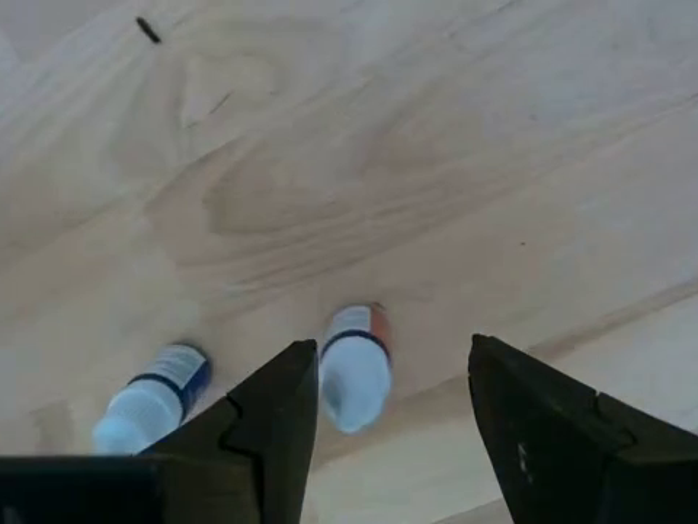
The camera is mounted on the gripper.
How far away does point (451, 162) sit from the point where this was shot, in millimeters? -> 130 mm
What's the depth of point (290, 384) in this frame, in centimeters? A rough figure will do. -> 8 cm
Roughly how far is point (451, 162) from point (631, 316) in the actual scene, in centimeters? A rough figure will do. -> 7 cm
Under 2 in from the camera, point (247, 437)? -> no
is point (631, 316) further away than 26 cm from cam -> no
